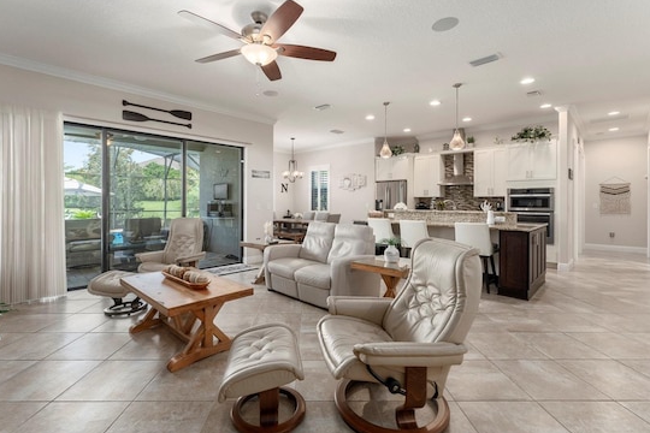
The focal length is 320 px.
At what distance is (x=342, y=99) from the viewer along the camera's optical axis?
533 centimetres

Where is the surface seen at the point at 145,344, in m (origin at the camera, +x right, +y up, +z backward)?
(-1.58, -1.12, -2.76)

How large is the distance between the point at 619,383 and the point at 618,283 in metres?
3.64

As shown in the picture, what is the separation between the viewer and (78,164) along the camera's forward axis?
4371mm

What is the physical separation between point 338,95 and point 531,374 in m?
4.36

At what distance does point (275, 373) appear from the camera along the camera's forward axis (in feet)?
5.38

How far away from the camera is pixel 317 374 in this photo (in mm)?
2335

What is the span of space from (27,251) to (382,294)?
4.49 metres

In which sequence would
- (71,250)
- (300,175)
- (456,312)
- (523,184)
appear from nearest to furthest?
(456,312), (71,250), (523,184), (300,175)

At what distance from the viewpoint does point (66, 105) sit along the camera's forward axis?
403 centimetres

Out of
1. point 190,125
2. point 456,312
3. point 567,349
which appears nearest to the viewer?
point 456,312

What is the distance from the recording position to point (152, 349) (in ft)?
8.77

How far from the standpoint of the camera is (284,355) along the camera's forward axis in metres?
1.75

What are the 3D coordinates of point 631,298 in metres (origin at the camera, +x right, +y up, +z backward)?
(3.91, -1.04, -4.21)

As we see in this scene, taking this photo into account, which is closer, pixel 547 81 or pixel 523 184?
pixel 547 81

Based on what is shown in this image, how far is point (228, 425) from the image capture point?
5.90ft

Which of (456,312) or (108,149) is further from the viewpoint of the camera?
(108,149)

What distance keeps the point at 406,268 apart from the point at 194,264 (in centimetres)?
275

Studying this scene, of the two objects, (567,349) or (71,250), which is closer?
(567,349)

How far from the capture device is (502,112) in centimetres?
617

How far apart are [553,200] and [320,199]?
599cm

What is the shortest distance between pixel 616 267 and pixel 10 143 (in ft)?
31.8

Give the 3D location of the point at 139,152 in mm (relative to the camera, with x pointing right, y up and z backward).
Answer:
(-3025, 1052, -4990)
